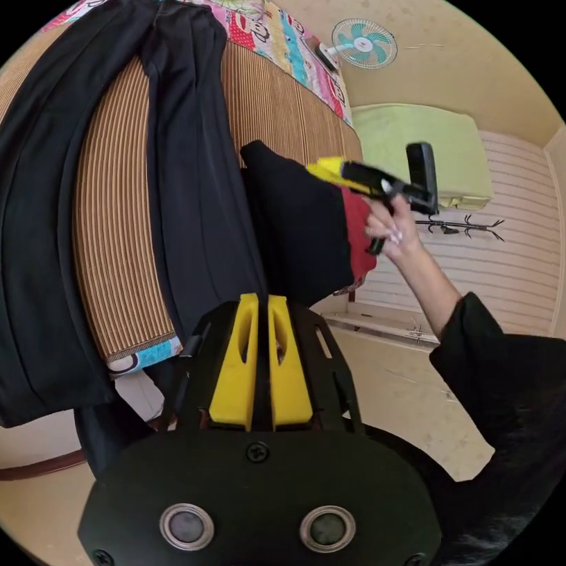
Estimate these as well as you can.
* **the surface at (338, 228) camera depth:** 17.8 in
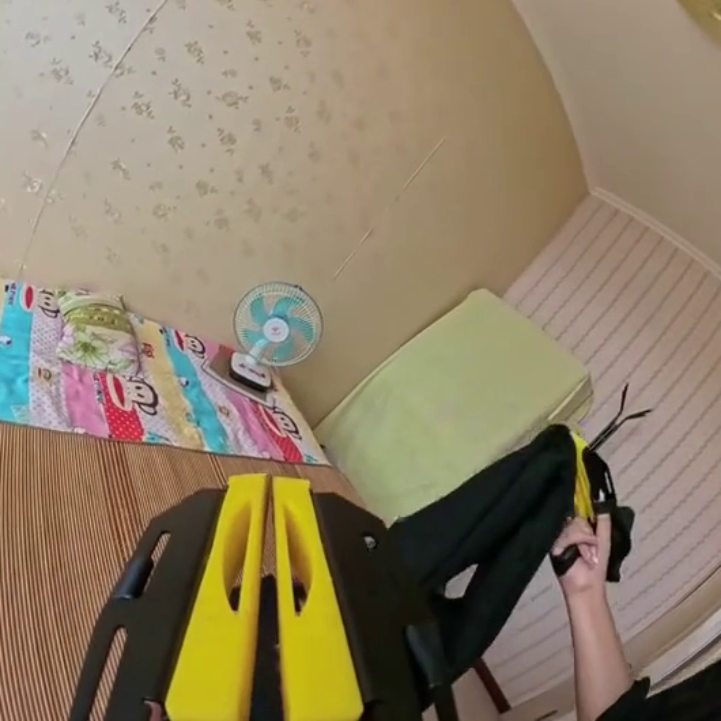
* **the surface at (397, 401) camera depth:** 82.7 in
